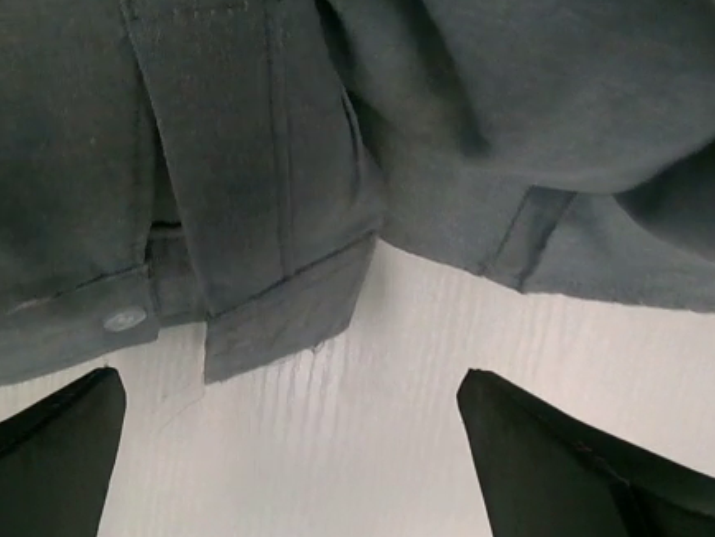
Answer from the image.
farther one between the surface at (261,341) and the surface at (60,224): the surface at (261,341)
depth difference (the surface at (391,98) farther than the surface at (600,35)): 22 mm
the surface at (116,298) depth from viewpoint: 136 mm
